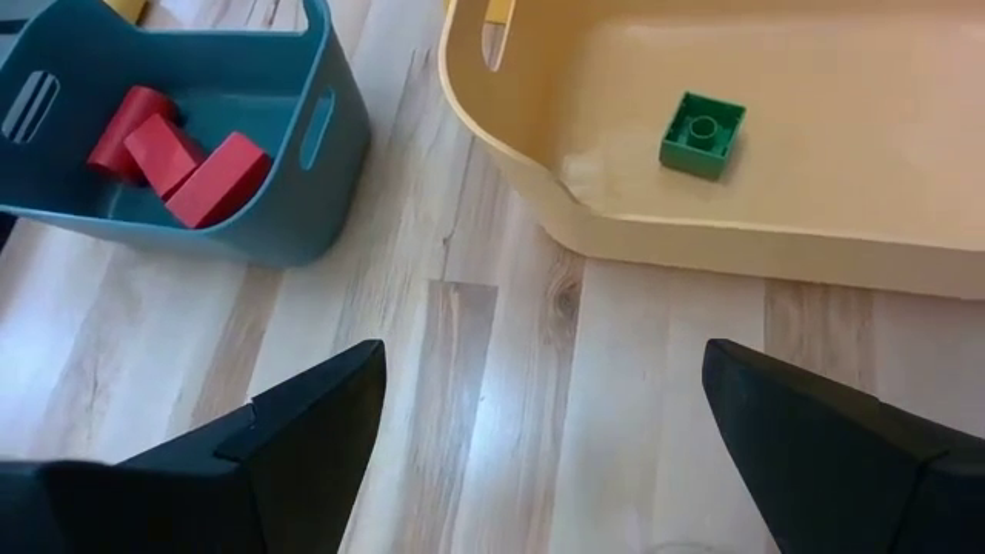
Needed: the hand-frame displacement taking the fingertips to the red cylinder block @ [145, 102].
24.3 cm left / 5.5 cm up / 24.8 cm forward.
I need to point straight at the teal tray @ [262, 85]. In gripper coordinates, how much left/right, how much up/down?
16.8 cm left / 6.6 cm up.
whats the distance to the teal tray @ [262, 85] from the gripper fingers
31.5 cm.
